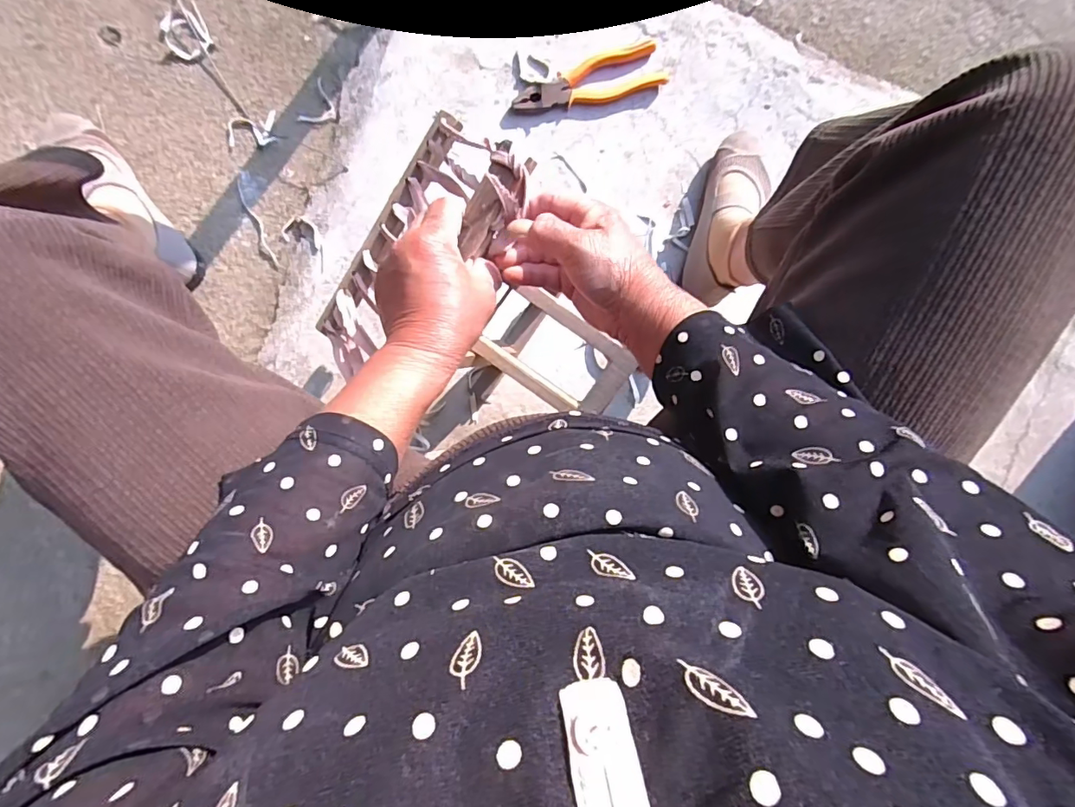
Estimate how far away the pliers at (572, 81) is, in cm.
64.9
